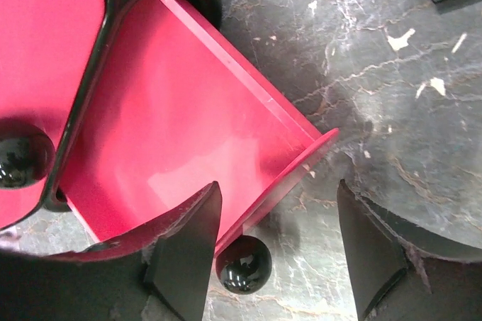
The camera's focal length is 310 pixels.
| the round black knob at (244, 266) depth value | 5.9 in |
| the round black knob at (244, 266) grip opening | 1.1 in |
